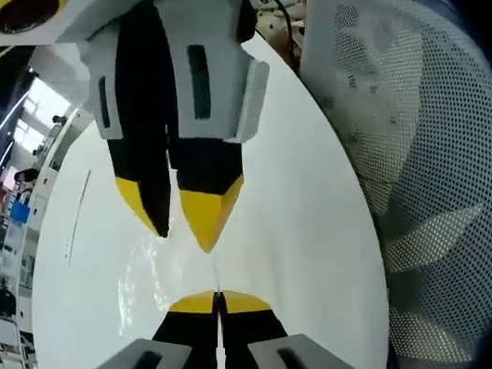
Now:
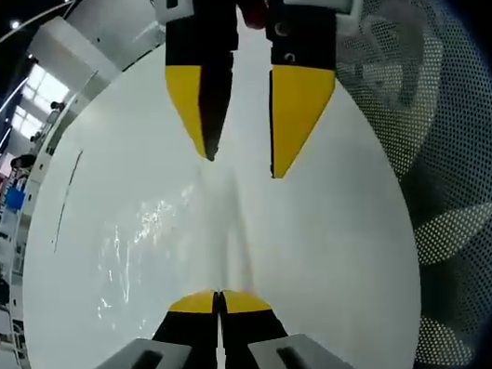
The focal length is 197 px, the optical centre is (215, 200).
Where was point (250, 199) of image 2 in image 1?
[237, 217]
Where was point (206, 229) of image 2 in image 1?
hidden
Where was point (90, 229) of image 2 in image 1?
[103, 243]
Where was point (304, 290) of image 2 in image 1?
[279, 288]
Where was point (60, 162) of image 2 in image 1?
[69, 179]
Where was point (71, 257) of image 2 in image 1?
[85, 268]
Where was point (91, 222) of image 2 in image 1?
[104, 237]
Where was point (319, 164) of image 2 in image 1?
[293, 186]
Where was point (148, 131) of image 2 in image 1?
hidden
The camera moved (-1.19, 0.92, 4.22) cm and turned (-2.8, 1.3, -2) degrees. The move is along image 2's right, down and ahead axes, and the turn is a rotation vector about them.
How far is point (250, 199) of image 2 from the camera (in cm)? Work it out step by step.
Same point in image 1: (237, 217)
Lens distortion: small
With the camera's turn undone = (237, 217) rotated by (2.8, -1.3, 2) degrees = (232, 208)
Parallax in x = 232 − 250 = -18 px
Pixels from centre = 232 − 215 = 17 px
Depth = (focal length × move right − pixels from centre × move ahead) ÷ parallax = (197 × (-1.19) − 17 × 4.22) ÷ (-18) = (-234.43 − 71.74) ÷ (-18) = -306.17 ÷ (-18) = 17.0 cm
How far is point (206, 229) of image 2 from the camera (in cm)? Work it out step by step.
Same point in image 1: hidden, so can't triangulate
Depth ≈ 17.3 cm
